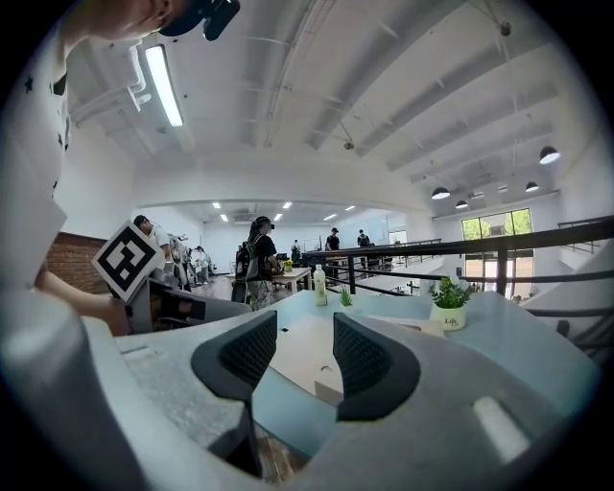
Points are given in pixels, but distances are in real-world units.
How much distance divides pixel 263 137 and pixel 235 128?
59.9 cm

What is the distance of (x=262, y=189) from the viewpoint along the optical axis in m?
2.816

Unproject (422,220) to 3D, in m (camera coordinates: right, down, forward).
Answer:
(4.809, -0.980, 4.985)

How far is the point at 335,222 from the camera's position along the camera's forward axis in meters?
5.681

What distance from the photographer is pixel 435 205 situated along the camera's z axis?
5511 millimetres

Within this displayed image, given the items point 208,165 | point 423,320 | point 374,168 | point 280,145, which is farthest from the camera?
point 374,168

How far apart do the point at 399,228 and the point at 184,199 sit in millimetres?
6480

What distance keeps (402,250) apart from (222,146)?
146.62 inches

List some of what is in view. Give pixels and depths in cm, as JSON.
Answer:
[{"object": "folder", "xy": [307, 357], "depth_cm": 35.0}]

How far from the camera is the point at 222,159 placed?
255.8 cm

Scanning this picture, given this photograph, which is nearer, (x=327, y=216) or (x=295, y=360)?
(x=295, y=360)

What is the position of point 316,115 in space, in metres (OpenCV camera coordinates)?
(0.213, -2.594, 2.363)

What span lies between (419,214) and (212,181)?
695.8cm

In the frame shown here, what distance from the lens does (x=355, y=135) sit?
9.957 feet

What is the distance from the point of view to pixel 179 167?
2226 millimetres

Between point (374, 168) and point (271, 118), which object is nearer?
point (271, 118)

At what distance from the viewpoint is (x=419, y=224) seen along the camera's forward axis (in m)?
4.888

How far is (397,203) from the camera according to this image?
4.355 meters
